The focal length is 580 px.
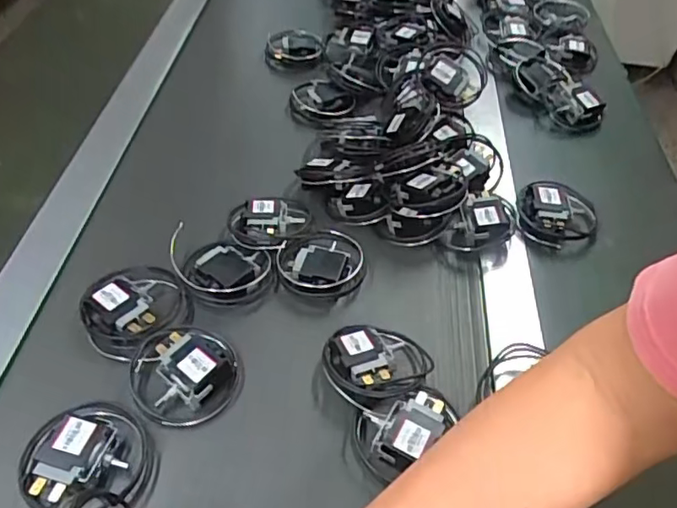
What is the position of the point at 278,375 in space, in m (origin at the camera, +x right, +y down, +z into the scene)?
(-0.051, 0.104, 0.497)

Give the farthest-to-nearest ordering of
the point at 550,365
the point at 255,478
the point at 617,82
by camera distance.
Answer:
the point at 617,82 > the point at 255,478 > the point at 550,365

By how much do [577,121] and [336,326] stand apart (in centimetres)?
44.0

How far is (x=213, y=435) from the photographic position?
0.45 meters

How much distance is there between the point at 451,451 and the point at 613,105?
2.258 feet

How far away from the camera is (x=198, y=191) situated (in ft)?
3.85

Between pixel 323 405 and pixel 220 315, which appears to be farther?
pixel 220 315

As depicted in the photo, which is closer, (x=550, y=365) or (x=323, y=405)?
(x=550, y=365)

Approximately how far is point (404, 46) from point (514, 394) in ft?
1.93

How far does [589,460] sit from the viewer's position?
0.30m

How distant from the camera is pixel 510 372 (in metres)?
0.49

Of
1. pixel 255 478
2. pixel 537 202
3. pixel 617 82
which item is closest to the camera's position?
pixel 255 478

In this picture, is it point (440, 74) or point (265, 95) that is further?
point (265, 95)

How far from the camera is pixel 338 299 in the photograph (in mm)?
532

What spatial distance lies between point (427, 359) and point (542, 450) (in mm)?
184

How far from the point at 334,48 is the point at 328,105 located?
0.549 ft

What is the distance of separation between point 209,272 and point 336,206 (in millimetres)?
161

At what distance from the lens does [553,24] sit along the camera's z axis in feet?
3.01

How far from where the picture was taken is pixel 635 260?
1.928ft

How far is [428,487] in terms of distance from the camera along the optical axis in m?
0.32

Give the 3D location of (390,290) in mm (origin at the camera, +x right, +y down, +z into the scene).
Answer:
(49, 35, 549)

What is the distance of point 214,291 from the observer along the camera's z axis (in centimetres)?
50.3

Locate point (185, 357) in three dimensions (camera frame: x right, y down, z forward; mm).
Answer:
(-120, 81, 454)
